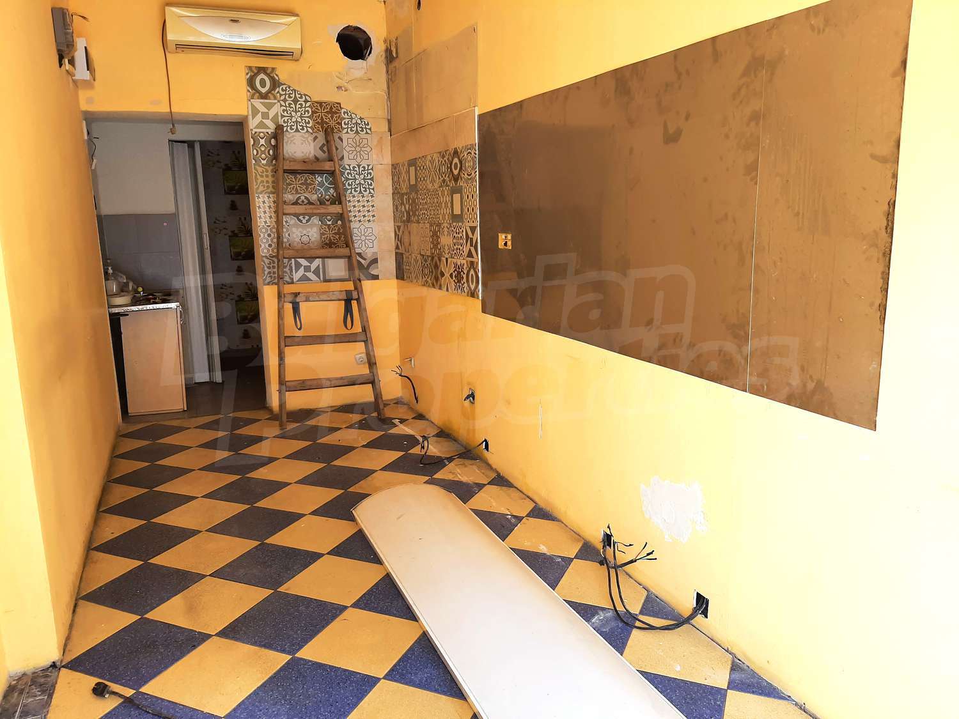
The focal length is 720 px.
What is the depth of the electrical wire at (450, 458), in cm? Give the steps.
Edge pixels: (420, 448), (490, 450)
Real span ~ 37.2 cm
Span in the image = sqrt((490 - 420)**2 + (450 - 448)**2) = 70 px
Distance from the camera = focal length * real span / span in the image = 720 * 37.2 / 70 = 382.6 cm
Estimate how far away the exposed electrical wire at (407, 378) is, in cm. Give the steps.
Edge pixels: (394, 367), (418, 402)
Real span ~ 28.9 cm
Span in the image = sqrt((418 - 394)**2 + (402 - 367)**2) = 42 px
Distance from the camera = focal length * real span / span in the image = 720 * 28.9 / 42 = 495.4 cm
